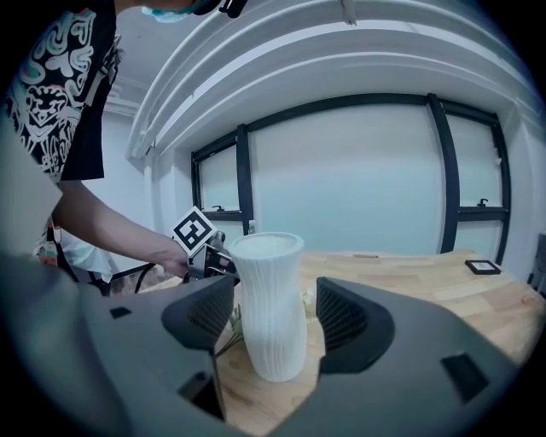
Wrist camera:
Compute the depth of the spot at pixel 304,176 in camera coordinates.
Answer:
99.5 cm
Compute the depth of the vase located at 266,282 in camera coordinates.
Answer:
11.1 cm
Compute the depth of the spot at pixel 179,241 in camera coordinates.
Answer:
18.9 cm
Compute the depth of the spot at pixel 368,157 in camera coordinates.
Answer:
75.8 cm
Compute the depth of the spot at pixel 277,175 in camera coordinates.
Answer:
110.3 cm
